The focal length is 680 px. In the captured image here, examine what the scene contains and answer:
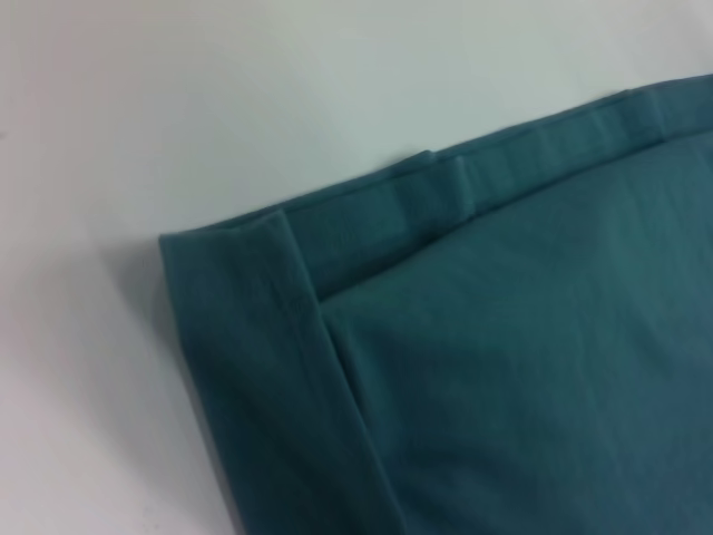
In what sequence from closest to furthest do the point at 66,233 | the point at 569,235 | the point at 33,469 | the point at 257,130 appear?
the point at 33,469
the point at 66,233
the point at 257,130
the point at 569,235

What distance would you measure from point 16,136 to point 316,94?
112mm

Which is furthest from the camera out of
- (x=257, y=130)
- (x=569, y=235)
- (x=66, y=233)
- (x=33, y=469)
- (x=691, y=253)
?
(x=691, y=253)

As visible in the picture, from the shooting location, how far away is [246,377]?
19.4 cm

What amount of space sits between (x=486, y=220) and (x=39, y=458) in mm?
180

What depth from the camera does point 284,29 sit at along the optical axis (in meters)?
0.268

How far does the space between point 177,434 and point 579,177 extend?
0.231m

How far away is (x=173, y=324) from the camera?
0.200 meters

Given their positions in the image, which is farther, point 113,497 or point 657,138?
point 657,138

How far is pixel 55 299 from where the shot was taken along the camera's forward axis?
0.606 ft

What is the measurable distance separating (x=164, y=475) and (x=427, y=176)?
0.500 feet

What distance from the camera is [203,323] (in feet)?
0.649

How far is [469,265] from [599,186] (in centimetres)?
12.5

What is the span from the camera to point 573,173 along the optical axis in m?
0.338

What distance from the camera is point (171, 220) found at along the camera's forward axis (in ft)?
0.693

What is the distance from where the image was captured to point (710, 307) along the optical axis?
342mm

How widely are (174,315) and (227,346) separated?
0.019 meters

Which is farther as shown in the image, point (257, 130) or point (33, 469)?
point (257, 130)

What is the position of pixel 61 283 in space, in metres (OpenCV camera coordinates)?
(-0.079, 0.003, 0.187)

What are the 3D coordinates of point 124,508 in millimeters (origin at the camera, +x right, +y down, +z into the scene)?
(-58, 61, 176)

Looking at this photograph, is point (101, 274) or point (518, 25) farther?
point (518, 25)

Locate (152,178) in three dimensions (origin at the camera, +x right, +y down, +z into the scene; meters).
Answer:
(-0.062, -0.029, 0.213)

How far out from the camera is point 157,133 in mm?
220
